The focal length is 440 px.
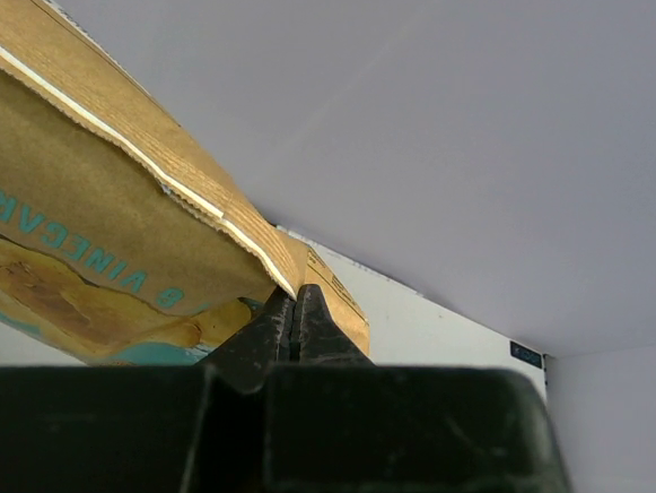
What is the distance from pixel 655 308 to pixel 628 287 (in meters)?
0.094

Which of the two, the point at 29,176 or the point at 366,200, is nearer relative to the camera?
the point at 29,176

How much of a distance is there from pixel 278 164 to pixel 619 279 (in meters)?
0.547

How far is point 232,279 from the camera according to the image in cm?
13.6

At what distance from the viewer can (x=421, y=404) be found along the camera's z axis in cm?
3.3

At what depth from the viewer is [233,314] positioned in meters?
0.148

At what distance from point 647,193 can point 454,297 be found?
0.379 meters

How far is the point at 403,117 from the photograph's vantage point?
1.555 feet

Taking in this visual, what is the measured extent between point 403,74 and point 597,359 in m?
0.823

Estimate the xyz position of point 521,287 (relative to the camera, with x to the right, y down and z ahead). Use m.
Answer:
(0.327, 0.070, 0.758)

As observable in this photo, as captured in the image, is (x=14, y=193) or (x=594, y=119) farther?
(x=594, y=119)

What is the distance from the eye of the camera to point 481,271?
733 millimetres

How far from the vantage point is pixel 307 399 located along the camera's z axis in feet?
0.111

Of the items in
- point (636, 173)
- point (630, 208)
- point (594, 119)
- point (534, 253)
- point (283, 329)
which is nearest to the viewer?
point (283, 329)

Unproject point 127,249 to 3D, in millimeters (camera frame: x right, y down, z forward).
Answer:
(-59, 1, 129)

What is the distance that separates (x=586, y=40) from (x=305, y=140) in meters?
0.295

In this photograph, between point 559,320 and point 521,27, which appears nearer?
point 521,27

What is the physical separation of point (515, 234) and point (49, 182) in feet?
2.018

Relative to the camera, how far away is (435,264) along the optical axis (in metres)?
0.736

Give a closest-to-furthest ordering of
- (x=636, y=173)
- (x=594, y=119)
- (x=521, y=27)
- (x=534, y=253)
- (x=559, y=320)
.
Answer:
(x=521, y=27)
(x=594, y=119)
(x=636, y=173)
(x=534, y=253)
(x=559, y=320)

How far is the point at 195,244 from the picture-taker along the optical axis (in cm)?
12.9

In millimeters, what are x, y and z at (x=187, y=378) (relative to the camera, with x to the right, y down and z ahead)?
(-12, 11, 37)

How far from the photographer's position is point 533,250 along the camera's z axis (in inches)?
25.80
